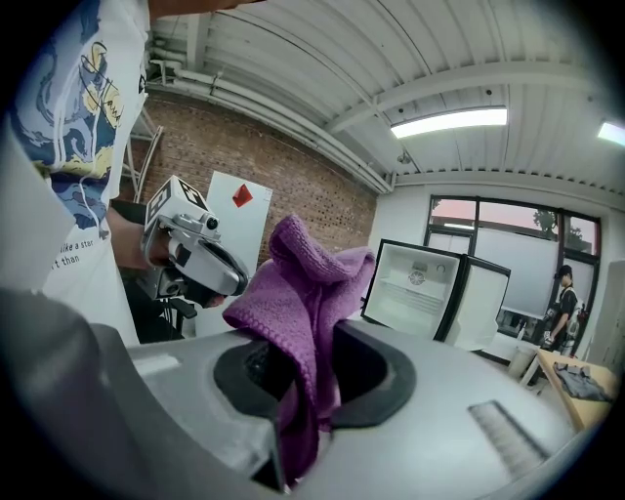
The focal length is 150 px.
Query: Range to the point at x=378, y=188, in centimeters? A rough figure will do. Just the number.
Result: 258
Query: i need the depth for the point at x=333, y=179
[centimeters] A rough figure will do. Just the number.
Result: 213
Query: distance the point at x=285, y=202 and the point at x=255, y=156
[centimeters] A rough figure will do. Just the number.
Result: 65
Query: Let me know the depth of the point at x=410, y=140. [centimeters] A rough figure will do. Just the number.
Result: 147
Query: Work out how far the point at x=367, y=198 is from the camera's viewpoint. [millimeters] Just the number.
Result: 2709
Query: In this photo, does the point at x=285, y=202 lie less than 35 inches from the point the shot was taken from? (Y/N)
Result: N.
